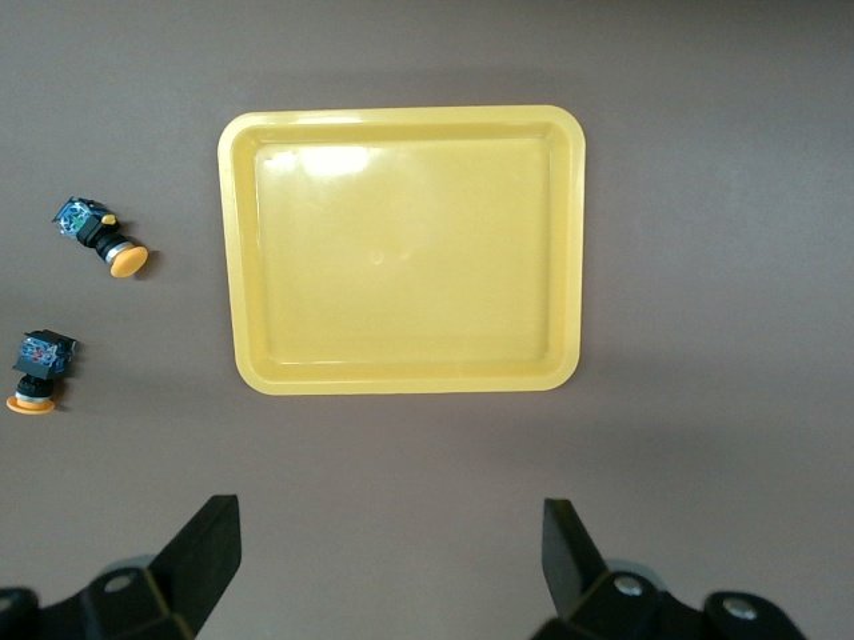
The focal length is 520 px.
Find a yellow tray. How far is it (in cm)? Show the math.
Pixel: (400, 240)
Endpoints: (226, 253), (582, 247)
Apparent size = √((582 - 226)² + (253 - 247)²) = 356 px
Actual size ≈ 33.5 cm
Distance = focal length · actual size / apparent size = 520 · 33.5 / 356 = 48.9 cm
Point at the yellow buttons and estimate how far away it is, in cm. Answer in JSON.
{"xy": [38, 367], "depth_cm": 50.5}
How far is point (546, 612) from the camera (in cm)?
57.5
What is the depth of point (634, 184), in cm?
49.3
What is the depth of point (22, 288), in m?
0.52
